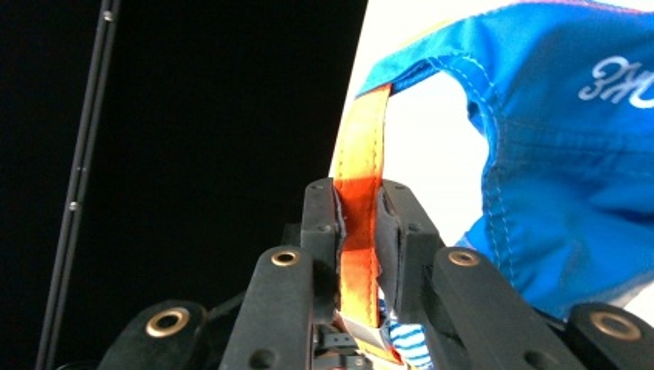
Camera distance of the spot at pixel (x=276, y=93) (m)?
about 1.201 m
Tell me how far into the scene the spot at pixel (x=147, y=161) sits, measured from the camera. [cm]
about 103.4 cm
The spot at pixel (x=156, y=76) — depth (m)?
about 1.006 m
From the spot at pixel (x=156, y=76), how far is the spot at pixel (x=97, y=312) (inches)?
about 29.9 in
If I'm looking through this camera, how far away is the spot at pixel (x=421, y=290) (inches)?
about 3.1 in
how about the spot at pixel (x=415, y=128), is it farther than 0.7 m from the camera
no
